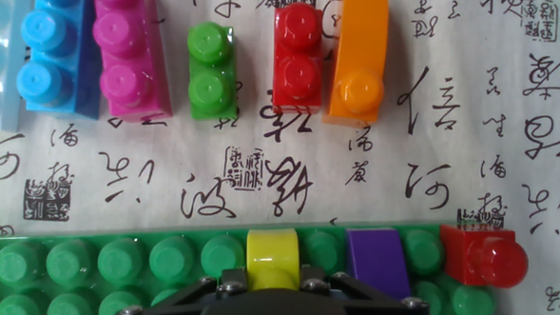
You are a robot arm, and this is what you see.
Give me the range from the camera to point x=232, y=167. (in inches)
11.9 inches
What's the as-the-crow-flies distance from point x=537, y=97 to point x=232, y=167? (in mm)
227 millimetres
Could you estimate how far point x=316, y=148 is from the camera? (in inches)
12.1 inches
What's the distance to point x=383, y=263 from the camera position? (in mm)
256 millimetres
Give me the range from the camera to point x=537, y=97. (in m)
0.314 metres
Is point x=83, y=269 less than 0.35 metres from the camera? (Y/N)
Y
